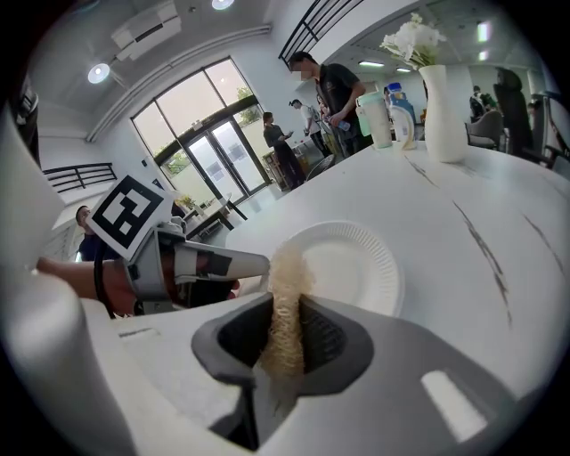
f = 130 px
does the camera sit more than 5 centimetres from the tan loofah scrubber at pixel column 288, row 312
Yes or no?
yes
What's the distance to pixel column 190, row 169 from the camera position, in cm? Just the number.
329.2
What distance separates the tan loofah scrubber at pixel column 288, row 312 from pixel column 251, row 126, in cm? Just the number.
463.6
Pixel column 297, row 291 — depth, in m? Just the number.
0.091
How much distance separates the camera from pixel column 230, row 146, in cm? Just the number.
343.5
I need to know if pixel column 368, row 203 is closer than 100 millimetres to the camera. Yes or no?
no
